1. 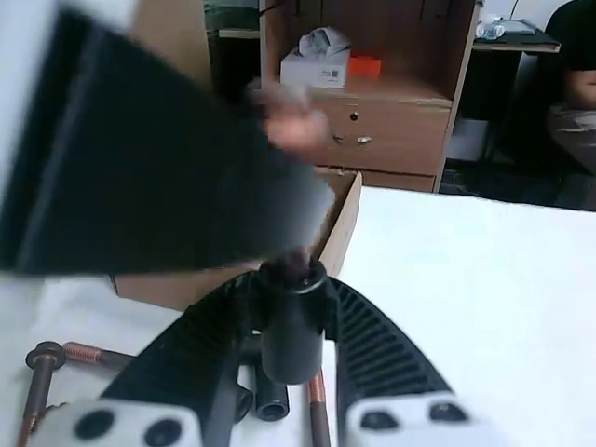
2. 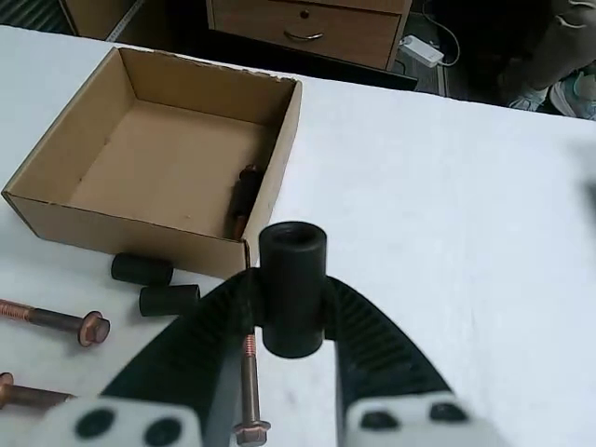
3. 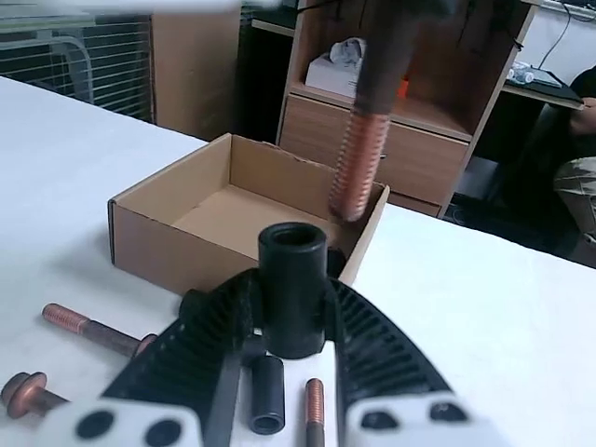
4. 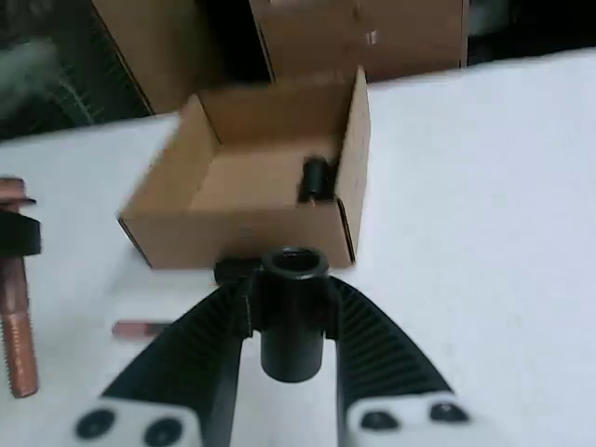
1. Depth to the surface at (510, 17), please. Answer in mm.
1734
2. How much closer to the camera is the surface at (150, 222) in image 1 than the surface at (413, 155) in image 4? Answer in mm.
273
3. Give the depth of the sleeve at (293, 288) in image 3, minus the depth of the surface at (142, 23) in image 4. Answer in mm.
-1063
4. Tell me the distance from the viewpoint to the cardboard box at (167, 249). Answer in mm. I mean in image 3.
255
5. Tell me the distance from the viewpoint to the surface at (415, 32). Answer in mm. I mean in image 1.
1255
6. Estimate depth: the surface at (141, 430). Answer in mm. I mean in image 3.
72
